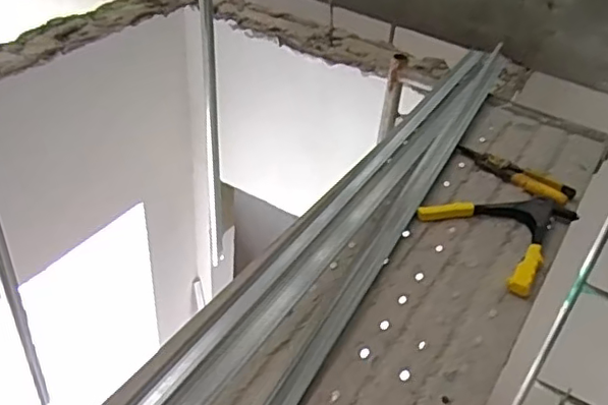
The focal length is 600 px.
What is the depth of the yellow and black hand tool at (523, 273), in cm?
108.0
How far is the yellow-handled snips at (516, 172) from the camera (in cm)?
119.0
